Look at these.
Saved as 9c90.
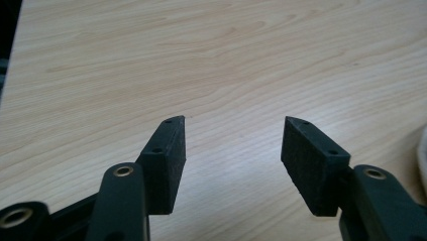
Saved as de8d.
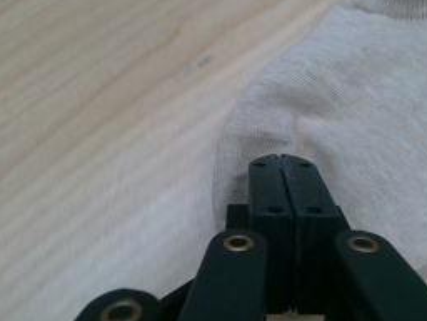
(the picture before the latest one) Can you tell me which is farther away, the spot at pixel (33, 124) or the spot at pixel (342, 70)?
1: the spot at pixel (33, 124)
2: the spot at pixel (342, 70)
2
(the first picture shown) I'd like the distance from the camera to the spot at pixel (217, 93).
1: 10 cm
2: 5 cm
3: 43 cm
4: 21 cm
4
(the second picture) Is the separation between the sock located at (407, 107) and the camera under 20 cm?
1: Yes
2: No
1
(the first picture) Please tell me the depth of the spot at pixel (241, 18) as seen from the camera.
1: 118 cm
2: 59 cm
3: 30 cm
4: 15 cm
3
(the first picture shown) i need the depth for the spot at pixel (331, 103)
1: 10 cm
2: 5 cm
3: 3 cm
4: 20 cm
4
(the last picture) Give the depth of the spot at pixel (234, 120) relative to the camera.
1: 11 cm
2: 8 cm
1
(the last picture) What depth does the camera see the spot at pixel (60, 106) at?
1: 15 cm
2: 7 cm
1
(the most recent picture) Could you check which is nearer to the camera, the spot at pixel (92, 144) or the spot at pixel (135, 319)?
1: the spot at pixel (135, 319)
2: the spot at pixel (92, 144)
1
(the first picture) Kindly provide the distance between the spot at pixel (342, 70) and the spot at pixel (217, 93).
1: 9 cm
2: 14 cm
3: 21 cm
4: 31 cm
2
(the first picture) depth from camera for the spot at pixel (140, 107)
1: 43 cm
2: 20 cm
2
